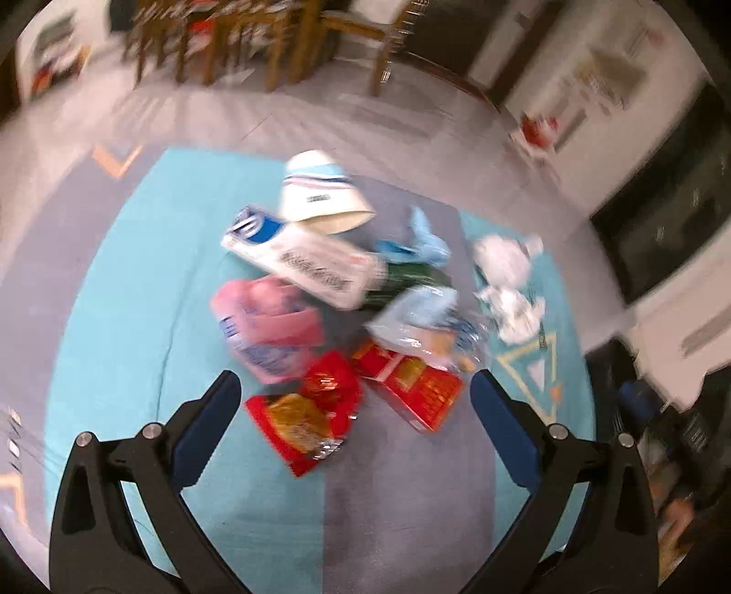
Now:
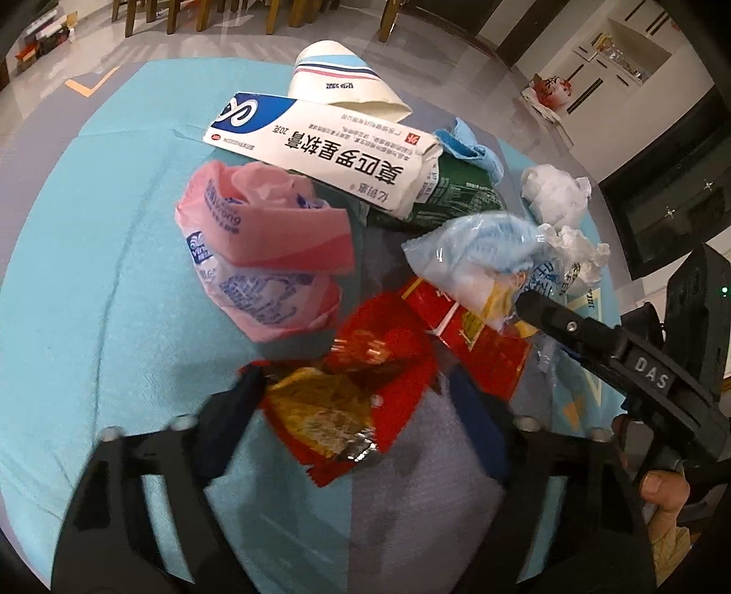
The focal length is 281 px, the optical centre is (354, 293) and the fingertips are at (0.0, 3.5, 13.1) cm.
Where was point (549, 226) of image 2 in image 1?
[493, 289]
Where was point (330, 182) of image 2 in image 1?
[308, 289]
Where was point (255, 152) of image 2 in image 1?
[260, 261]
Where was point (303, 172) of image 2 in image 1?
[290, 280]
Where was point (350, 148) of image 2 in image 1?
[320, 266]
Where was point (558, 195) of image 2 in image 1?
[502, 263]
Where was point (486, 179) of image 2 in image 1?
[424, 269]
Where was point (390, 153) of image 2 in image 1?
[346, 270]
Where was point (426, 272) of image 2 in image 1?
[376, 338]
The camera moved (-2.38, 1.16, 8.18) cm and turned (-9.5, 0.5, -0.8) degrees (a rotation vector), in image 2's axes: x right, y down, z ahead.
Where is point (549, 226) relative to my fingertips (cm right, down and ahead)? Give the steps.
In image 1: (493, 289)
Lens distortion: too large to triangulate
Depth by eye ≈ 21.2 cm
Right of the camera ≈ 18.4 cm
Down from the camera ≈ -6.3 cm
Offset = (right, down, depth) - fingertips = (18.4, -6.3, 21.2) - (0.0, 3.5, 13.1) = (18.4, -9.8, 8.1) cm
If I closed now, would that point be between the fingertips? no
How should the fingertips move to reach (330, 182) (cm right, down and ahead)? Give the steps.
In image 1: (308, 289)
Lens distortion: too large to triangulate
Depth by eye ≈ 12.2 cm
Right of the camera ≈ -1.1 cm
Down from the camera ≈ -5.1 cm
Offset = (right, down, depth) - fingertips = (-1.1, -5.1, 12.2) - (0.0, 3.5, 13.1) = (-1.1, -8.6, -0.9) cm
If I closed now, would that point be between the fingertips? no
